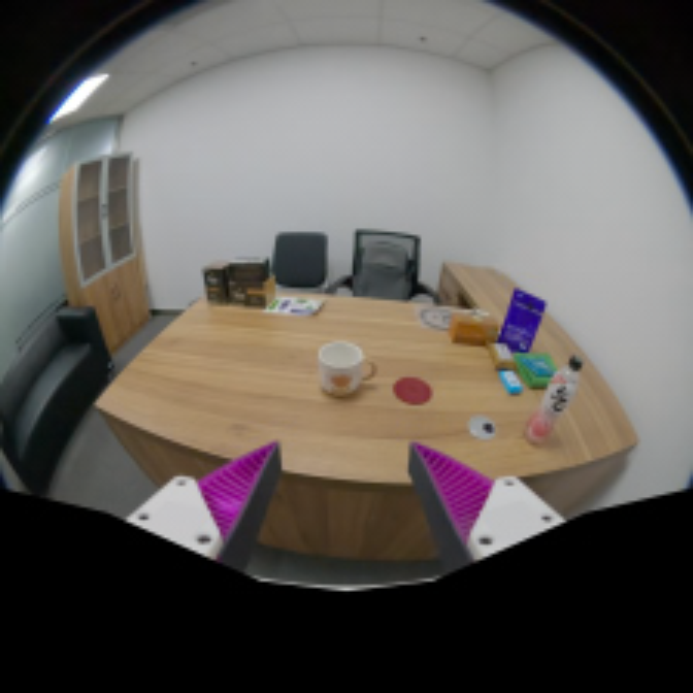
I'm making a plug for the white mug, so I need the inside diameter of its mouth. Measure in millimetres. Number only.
82
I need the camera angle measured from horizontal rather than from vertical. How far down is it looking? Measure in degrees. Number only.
33
